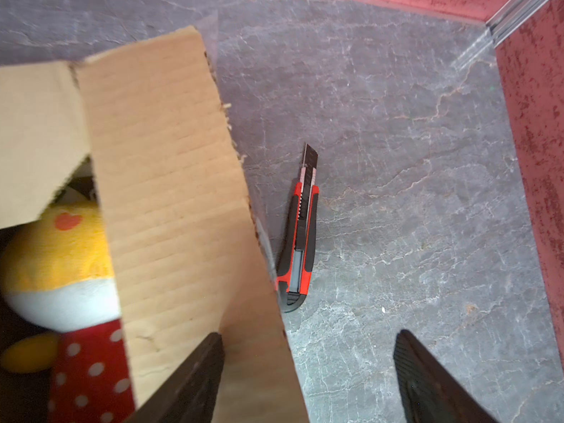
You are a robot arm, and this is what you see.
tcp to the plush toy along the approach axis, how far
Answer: Still 2.2 inches.
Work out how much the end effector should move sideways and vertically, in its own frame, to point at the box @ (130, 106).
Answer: You'd move 3.2 inches left and 3.0 inches up.
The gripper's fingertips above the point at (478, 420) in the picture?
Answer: Yes.
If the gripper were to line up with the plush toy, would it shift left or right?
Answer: I'd say left.
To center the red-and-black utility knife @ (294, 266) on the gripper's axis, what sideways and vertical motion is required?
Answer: It's 0.4 inches left and 3.5 inches down.
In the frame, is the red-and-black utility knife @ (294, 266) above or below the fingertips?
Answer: The red-and-black utility knife @ (294, 266) appears above the fingertips in the frame.
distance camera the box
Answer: Approximately 4.5 inches.
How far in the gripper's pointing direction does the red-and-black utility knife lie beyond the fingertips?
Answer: 6.1 inches or so.
